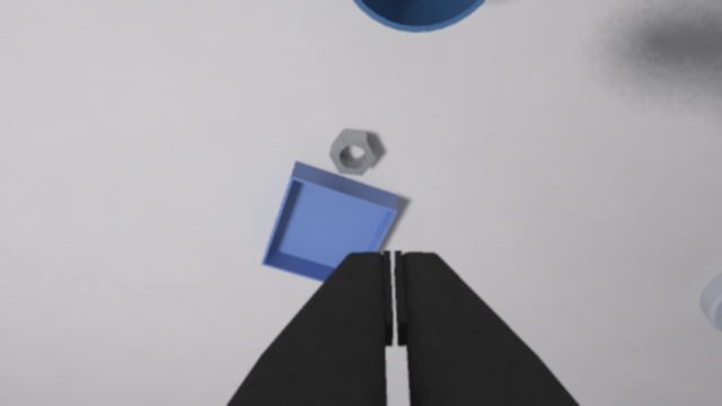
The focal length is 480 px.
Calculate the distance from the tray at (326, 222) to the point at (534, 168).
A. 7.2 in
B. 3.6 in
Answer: A
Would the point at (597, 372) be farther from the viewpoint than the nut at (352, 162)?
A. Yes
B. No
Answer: A
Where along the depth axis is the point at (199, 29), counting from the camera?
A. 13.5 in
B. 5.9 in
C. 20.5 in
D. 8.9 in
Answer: A
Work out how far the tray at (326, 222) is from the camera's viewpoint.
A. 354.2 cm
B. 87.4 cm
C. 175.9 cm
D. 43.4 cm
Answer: D
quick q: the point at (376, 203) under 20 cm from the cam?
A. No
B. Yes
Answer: A
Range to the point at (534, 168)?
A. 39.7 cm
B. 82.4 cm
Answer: A
